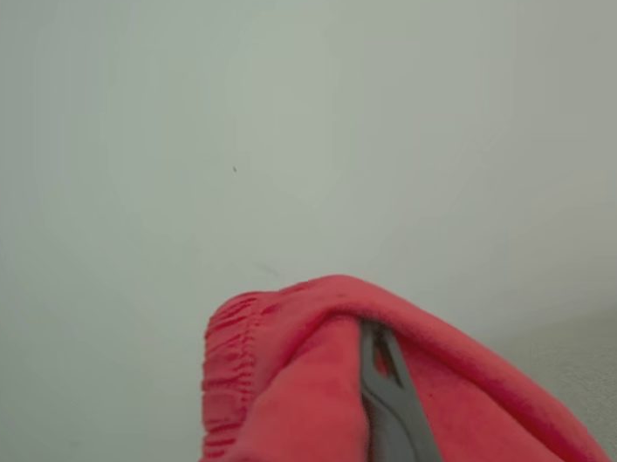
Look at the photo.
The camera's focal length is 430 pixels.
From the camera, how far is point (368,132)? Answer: Looks like 67.6 cm.
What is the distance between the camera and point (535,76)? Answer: The depth is 68.5 cm.
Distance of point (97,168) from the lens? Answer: Its depth is about 63.6 cm.
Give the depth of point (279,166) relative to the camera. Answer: I'd say 66.8 cm.
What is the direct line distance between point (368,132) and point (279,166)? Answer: I'd say 14.5 cm.
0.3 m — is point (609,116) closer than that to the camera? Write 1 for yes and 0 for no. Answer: 0
